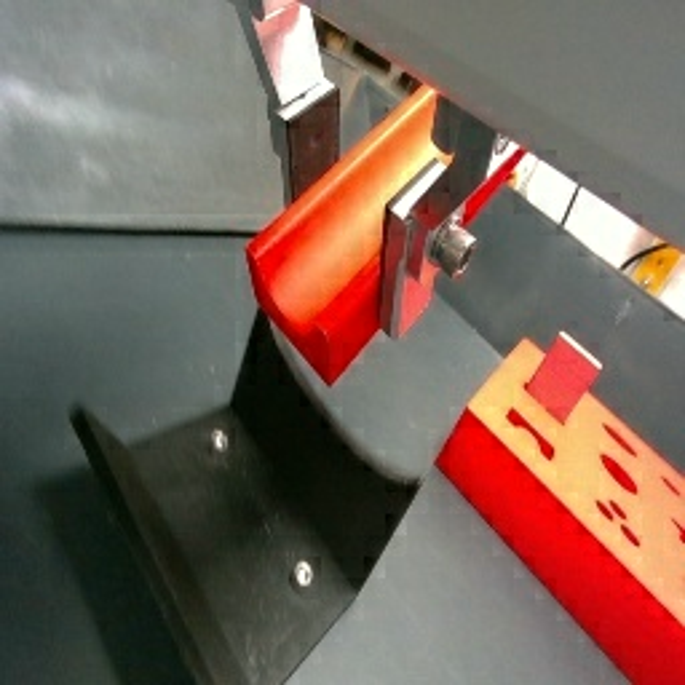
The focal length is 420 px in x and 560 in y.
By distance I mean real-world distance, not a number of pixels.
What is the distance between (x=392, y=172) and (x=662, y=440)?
52.0 cm

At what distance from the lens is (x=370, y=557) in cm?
21.6

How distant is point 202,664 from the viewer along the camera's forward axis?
0.467 feet

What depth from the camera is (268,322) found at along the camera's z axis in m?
0.242

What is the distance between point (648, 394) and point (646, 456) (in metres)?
0.093

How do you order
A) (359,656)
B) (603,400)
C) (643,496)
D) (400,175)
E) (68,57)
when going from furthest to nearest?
1. (603,400)
2. (643,496)
3. (68,57)
4. (359,656)
5. (400,175)

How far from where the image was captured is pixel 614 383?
0.513 m

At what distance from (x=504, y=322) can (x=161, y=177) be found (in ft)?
1.474

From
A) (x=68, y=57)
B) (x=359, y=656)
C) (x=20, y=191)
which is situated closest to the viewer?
(x=359, y=656)

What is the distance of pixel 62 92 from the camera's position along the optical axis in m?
0.324

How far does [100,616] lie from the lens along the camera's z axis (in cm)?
17.1

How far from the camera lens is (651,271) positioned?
21.09 inches

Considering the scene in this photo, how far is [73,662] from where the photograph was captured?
0.158 m

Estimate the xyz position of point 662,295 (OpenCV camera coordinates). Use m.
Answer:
(0.422, -0.045, 0.533)

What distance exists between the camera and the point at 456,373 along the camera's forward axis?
1.564 ft

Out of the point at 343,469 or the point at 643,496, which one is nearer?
the point at 343,469

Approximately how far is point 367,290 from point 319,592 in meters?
0.143

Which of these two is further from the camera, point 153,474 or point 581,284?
point 581,284

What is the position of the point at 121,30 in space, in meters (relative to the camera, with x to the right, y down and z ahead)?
(-0.189, -0.208, 0.367)

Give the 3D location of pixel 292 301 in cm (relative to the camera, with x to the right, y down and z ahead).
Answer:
(-1.2, -0.9, 12.3)

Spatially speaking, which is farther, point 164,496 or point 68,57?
point 68,57

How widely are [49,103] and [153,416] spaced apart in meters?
0.214

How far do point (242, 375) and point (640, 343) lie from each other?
19.27 inches
